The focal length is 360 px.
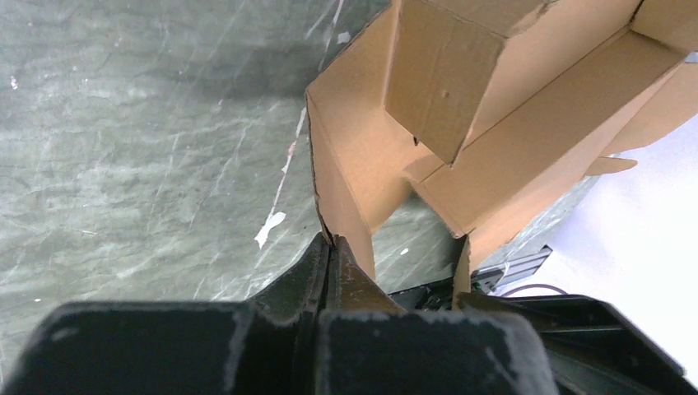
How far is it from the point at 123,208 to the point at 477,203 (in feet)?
0.757

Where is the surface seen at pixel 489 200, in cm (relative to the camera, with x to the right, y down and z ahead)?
(10.7, 0.0, 26.7)

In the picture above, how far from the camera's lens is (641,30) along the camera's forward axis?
11.87 inches

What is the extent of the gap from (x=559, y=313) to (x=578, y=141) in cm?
15.2

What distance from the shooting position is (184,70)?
0.159 meters

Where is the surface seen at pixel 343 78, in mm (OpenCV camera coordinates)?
(-2, -59, 174)

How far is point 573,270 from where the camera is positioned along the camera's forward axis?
2.266ft

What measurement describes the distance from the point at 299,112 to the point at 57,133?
112mm

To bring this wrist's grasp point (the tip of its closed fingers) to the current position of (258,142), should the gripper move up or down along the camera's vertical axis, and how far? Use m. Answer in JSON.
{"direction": "up", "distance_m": 0.050}

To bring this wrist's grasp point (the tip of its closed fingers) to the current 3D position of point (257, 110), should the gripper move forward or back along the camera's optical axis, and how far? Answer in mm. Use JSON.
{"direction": "forward", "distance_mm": 40}

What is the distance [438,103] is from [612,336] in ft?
0.467

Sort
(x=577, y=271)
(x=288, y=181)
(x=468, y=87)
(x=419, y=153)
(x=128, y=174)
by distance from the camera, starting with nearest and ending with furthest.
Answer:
(x=468, y=87) → (x=128, y=174) → (x=288, y=181) → (x=419, y=153) → (x=577, y=271)

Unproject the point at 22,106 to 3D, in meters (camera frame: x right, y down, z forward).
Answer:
(-0.126, -0.036, 0.137)

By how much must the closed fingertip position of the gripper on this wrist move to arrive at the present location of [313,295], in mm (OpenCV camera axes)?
(-2, 5, -66)

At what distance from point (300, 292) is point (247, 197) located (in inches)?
5.84

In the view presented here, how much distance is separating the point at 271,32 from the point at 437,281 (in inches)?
15.78

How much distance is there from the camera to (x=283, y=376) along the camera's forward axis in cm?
5.4

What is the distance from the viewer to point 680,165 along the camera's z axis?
557mm

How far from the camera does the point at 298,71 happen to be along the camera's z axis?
0.616 feet

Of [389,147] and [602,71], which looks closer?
[389,147]

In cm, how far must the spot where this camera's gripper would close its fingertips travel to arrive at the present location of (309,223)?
12.2

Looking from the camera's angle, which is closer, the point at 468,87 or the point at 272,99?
the point at 468,87

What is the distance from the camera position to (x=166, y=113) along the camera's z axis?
6.53 inches

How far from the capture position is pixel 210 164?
0.194 meters

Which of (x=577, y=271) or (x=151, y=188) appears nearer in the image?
(x=151, y=188)

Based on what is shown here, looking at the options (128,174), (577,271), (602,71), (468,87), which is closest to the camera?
(468,87)

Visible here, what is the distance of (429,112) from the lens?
177 millimetres
